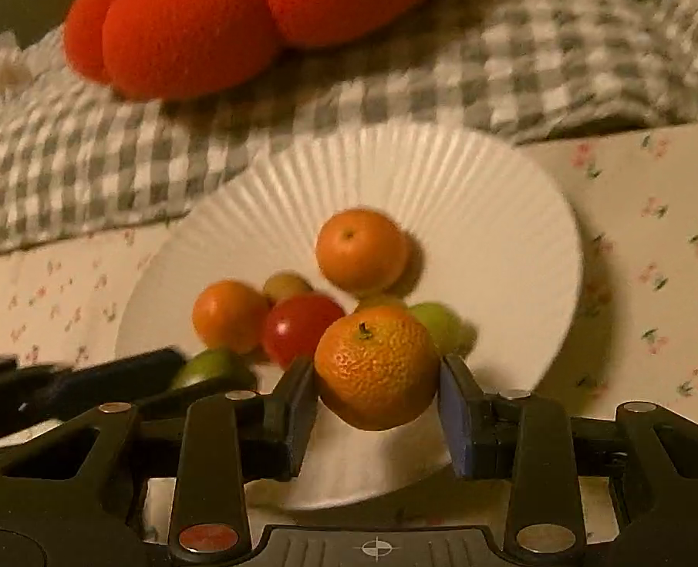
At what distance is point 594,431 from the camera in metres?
0.086

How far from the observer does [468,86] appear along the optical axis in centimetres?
31.4

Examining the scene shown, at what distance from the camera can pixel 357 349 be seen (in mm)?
133

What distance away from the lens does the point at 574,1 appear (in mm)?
336

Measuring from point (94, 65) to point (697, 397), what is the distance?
0.425 meters

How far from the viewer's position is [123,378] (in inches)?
7.37

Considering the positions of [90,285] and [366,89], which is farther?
[90,285]

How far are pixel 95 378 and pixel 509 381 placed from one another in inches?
5.46

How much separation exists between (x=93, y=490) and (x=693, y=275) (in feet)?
0.790

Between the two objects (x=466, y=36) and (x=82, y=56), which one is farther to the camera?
(x=82, y=56)

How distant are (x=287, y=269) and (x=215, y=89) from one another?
137mm

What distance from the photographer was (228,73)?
336mm

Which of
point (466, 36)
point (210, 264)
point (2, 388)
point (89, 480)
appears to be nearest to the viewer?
point (89, 480)

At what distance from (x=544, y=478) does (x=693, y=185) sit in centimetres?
23.2

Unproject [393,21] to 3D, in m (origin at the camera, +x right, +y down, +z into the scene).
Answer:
(0.029, -0.176, 0.360)

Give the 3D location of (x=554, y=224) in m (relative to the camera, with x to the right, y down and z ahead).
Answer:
(0.083, -0.023, 0.221)

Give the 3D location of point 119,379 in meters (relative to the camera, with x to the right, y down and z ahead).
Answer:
(-0.079, 0.034, 0.186)

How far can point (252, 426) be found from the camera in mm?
100

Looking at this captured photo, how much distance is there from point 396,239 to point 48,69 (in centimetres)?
61.5

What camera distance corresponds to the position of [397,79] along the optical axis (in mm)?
332

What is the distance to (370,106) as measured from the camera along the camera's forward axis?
333 mm

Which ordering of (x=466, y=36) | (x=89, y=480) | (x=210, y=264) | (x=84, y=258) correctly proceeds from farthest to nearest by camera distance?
1. (x=84, y=258)
2. (x=466, y=36)
3. (x=210, y=264)
4. (x=89, y=480)

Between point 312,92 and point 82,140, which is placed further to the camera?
point 82,140
